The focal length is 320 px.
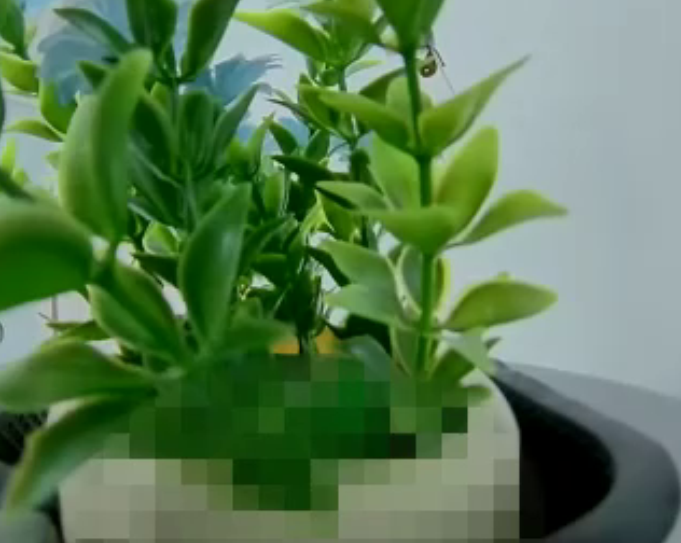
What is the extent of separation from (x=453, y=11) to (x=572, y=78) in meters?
0.234

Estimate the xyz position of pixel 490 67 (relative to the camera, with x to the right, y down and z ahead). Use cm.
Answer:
(24.5, -30.0, 42.9)

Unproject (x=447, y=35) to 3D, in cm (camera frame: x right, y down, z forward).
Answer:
(19.8, -38.6, 45.7)

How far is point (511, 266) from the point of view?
0.442 m

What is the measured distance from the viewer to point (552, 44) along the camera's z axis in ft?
1.224

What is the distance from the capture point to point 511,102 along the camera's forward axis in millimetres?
420

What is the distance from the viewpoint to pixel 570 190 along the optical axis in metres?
0.393

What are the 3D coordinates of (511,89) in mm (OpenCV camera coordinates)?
(265, -254, 416)

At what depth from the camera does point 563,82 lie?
0.377 meters

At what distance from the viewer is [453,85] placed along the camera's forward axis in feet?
1.515

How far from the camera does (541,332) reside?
0.423 m

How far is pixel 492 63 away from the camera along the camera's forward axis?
16.77 inches

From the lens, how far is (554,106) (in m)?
0.389
